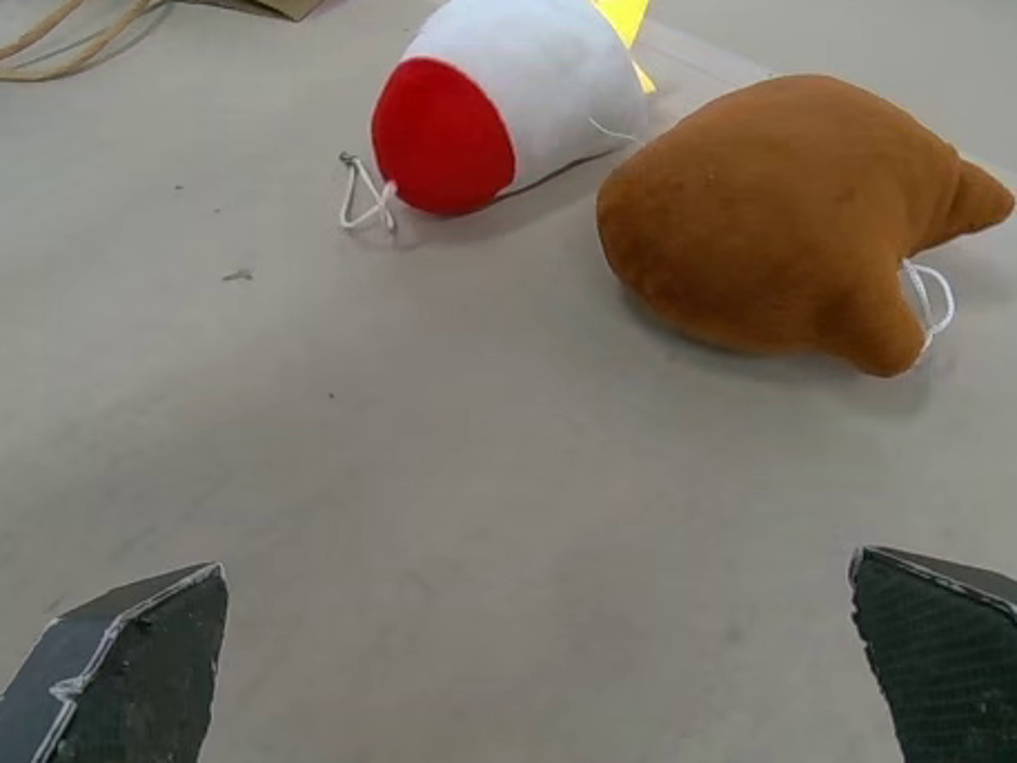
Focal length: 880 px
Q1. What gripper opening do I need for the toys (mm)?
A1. 95 millimetres

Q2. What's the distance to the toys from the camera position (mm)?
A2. 209 millimetres

